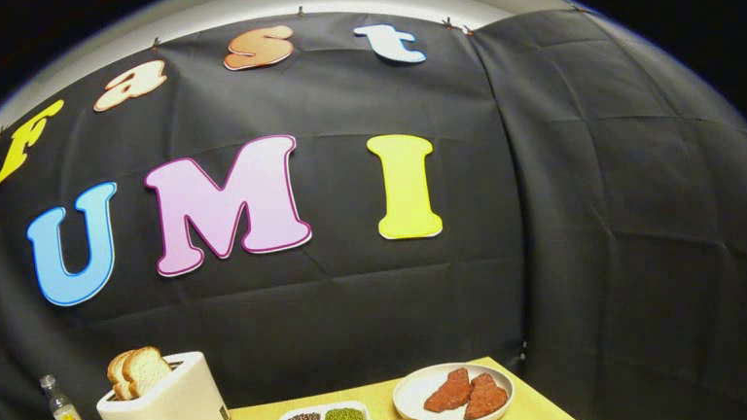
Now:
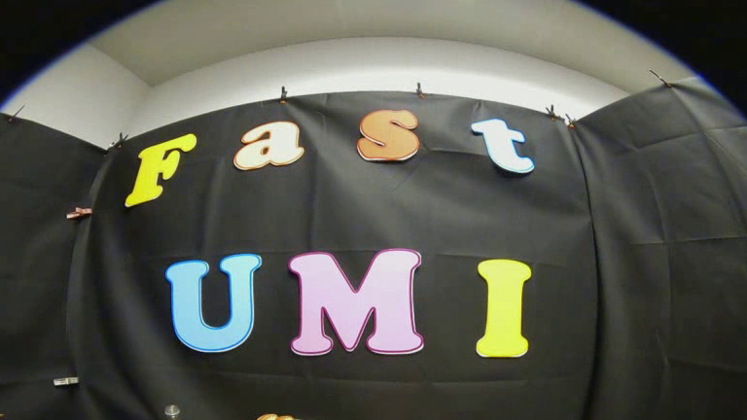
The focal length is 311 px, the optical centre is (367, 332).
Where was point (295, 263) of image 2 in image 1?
[151, 178]
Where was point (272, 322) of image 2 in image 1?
[134, 248]
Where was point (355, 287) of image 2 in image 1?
[220, 184]
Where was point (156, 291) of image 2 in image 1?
[21, 256]
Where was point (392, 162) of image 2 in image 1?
[262, 67]
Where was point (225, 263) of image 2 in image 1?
[80, 201]
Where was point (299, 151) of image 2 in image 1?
[161, 79]
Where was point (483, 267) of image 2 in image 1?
[374, 143]
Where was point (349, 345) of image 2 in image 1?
[223, 251]
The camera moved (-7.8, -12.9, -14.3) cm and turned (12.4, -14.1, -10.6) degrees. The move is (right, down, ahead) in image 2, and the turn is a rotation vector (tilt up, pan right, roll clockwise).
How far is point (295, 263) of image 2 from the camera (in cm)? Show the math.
Same point in image 1: (151, 178)
Lens distortion: too large to triangulate
Depth by eye ≈ 81.5 cm
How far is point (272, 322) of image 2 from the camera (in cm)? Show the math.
Same point in image 1: (134, 248)
Lens distortion: too large to triangulate
Depth by eye ≈ 81.7 cm
